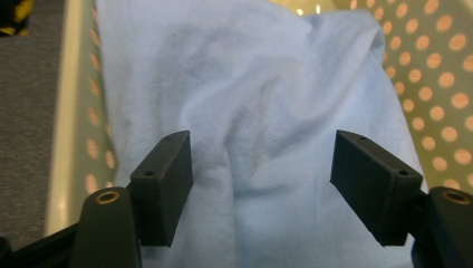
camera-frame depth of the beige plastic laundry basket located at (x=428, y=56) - 16 centimeters.
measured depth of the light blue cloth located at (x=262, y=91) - 16 centimeters.
